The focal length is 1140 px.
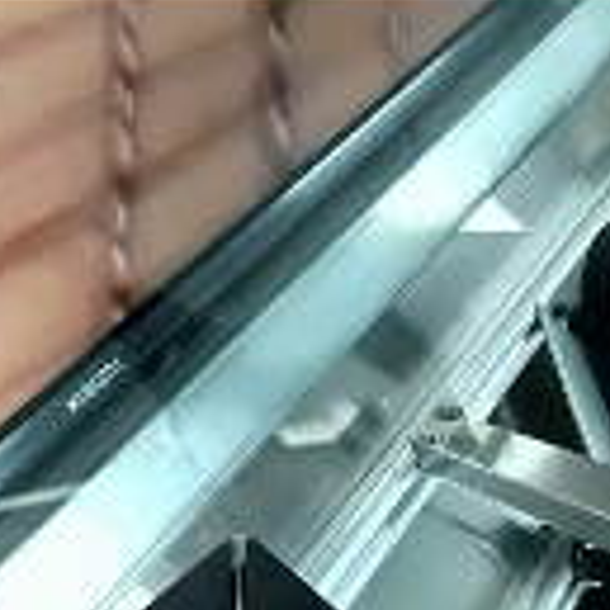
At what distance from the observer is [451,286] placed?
1.813 ft

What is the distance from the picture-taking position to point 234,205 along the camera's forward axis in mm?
452

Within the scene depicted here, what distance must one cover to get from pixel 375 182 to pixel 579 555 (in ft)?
0.772

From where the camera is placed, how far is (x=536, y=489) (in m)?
0.430

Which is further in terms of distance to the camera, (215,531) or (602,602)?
(602,602)

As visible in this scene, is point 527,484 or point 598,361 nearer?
point 527,484

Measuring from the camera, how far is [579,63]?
657 mm

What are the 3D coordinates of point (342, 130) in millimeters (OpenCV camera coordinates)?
(16, -77, 513)

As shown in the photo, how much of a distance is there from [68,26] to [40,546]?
176mm

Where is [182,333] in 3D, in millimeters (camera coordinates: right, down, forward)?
(-46, 11, 427)

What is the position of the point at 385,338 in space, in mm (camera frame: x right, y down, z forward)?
(36, 15, 511)

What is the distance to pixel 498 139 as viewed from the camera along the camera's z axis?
590mm

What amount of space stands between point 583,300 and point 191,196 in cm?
26.3

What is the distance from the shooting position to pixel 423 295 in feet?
1.754

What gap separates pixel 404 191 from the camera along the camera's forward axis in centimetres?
52.5

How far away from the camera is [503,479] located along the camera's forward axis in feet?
1.467

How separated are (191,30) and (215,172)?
2.08 inches

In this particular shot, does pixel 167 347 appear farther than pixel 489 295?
No

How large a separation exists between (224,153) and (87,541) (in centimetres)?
16.1

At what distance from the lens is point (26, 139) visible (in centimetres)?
37.6

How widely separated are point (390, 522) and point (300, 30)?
0.210 m
